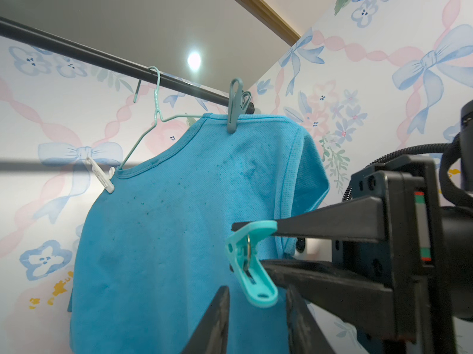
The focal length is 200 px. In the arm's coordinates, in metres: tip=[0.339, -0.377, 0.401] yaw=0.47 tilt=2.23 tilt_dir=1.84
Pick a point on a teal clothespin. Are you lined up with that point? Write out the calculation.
Teal clothespin: pixel (239, 257)
Going straight down, the gripper lands at: (258, 292)
Gap right in the picture ≈ -0.005 m
Gap up in the picture ≈ 0.001 m
Picture right, in the arm's axes = (cos(yaw), sin(yaw)) = (cos(0.47), sin(0.47)) = (0.892, 0.453)
Picture up, in the arm's axes = (-sin(yaw), cos(yaw)) = (-0.453, 0.892)
Move = gap right × picture right + gap up × picture up = -0.005 × (0.892, 0.453) + 0.001 × (-0.453, 0.892) = (-0.005, -0.001) m
Goal = tip + move = (0.339, -0.377) + (-0.005, -0.001) = (0.334, -0.378) m
Distance to move = √((-0.005)² + (-0.001)²) = 0.005 m
Lined up (within 0.02 m)? 0.005 < 0.02, so yes
